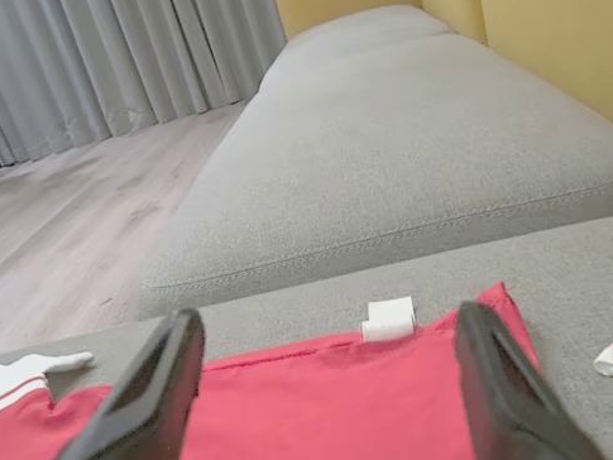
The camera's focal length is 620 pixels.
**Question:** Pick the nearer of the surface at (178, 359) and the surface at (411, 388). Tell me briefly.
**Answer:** Closer: the surface at (178, 359)

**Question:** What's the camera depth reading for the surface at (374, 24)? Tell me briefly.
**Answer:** Approximately 206.2 cm.

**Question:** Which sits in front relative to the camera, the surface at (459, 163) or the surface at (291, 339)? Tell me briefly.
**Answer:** Closer: the surface at (291, 339)

